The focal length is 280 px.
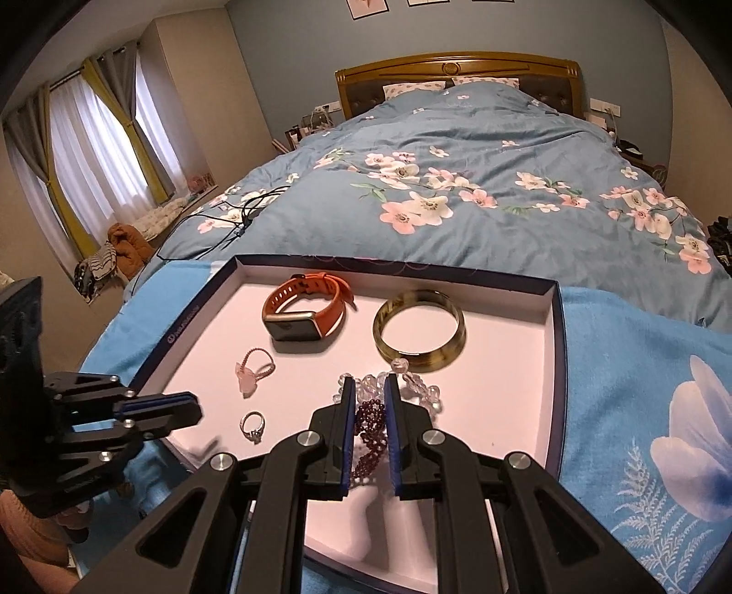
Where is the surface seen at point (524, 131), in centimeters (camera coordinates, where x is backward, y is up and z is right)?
(-74.7, 68.3, 57.8)

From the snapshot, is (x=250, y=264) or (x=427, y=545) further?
(x=250, y=264)

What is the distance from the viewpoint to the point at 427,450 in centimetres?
7.4

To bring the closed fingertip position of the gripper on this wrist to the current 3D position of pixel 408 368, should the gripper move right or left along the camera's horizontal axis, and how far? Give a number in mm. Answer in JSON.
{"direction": "right", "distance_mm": 24}

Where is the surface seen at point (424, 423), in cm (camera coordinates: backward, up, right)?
(-8.9, -3.6, 1.9)

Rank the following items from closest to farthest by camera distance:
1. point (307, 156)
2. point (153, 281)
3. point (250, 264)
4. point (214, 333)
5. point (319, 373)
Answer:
point (319, 373) → point (214, 333) → point (250, 264) → point (153, 281) → point (307, 156)

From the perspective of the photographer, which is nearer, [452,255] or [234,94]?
[452,255]

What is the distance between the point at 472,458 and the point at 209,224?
0.843 meters

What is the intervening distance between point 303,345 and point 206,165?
8.193 ft

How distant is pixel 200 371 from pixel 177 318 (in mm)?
57

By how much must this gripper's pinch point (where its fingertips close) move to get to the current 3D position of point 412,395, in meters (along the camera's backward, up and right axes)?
(-0.027, -0.009, 0.025)

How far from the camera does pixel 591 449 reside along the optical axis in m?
0.105

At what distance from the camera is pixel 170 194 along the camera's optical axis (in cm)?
184.4

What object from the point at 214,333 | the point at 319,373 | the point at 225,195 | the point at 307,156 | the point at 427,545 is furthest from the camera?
the point at 307,156

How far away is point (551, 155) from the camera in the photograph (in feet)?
2.069

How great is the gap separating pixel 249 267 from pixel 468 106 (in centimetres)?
138.9

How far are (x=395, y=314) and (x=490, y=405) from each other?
94mm

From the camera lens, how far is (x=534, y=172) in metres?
0.587

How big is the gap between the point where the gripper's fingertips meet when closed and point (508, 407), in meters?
0.081

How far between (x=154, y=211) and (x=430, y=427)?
2.462m

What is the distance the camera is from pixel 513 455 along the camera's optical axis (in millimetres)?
66

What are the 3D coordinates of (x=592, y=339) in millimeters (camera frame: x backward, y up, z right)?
(-143, -16, 151)

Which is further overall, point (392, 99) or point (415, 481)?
point (392, 99)

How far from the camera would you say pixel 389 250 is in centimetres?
40.6

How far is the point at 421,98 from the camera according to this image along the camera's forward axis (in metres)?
1.294

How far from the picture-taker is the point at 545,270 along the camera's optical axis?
0.303m

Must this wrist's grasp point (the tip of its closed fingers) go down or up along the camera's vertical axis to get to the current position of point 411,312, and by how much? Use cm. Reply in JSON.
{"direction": "up", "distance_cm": 4.0}
